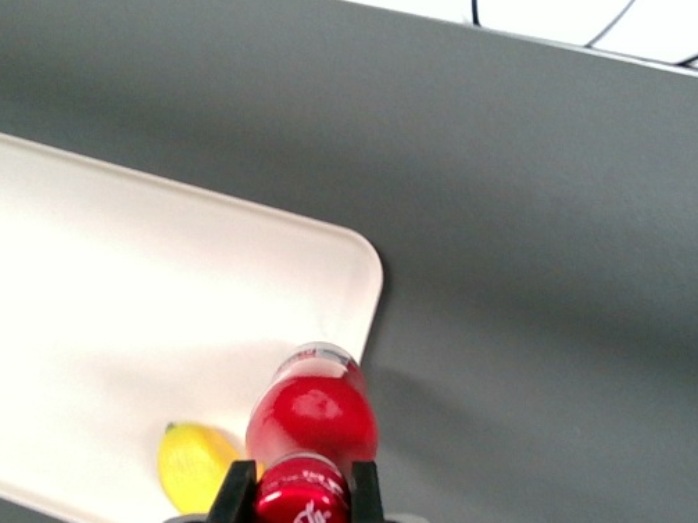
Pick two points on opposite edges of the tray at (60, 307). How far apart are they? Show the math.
Physical size ≈ 27.0 cm
Edge pixels: (66, 520), (160, 179)
Size in pixels = √((160 − 66)² + (520 − 179)²) = 354 px
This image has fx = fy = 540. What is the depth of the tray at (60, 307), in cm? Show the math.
Depth = focal length × physical size / size in pixels = 540 × 27.0 / 354 = 41.2 cm
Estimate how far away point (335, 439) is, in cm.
17.6
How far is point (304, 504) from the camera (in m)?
0.129
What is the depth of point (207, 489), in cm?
35.2
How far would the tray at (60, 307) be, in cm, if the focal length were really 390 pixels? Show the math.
Depth = focal length × physical size / size in pixels = 390 × 27.0 / 354 = 29.7 cm
